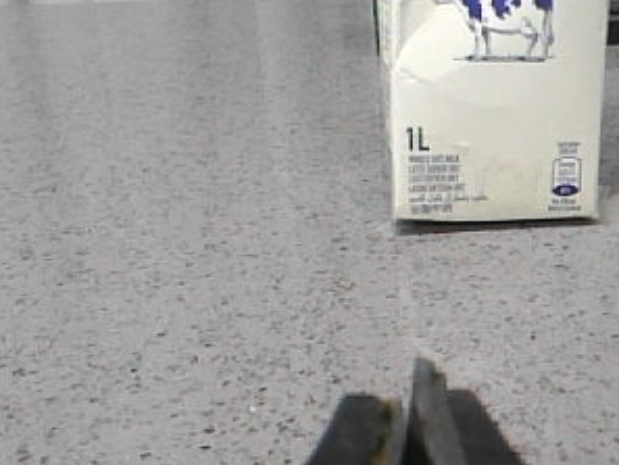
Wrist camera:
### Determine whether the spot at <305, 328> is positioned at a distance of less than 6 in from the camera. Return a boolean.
False

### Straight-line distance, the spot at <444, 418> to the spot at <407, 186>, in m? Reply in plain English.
The vector from the spot at <444, 418> to the spot at <407, 186> has a length of 0.245 m.

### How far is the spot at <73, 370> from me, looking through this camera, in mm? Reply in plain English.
The distance from the camera to the spot at <73, 370> is 298 mm.

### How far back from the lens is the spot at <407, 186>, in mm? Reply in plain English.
From the lens, the spot at <407, 186> is about 352 mm away.

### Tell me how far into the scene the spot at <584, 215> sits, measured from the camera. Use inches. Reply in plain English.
From where the picture was taken, the spot at <584, 215> is about 14.2 in away.

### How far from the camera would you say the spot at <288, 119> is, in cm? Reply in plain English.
The spot at <288, 119> is at a depth of 49.5 cm.

